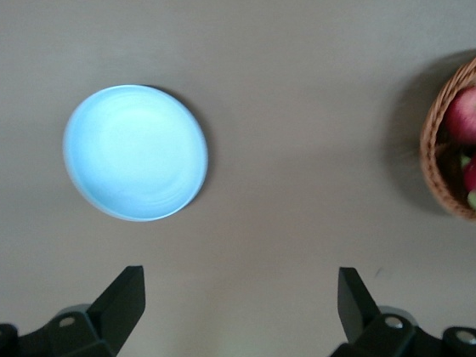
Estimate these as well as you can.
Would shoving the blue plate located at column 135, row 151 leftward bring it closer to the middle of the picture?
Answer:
no
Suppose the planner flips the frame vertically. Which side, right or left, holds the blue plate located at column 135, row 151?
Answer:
left
